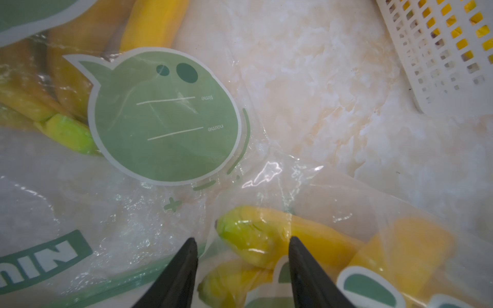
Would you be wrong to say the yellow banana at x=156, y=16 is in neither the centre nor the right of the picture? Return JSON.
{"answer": "no"}

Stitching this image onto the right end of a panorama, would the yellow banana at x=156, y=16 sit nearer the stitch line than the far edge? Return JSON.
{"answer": "yes"}

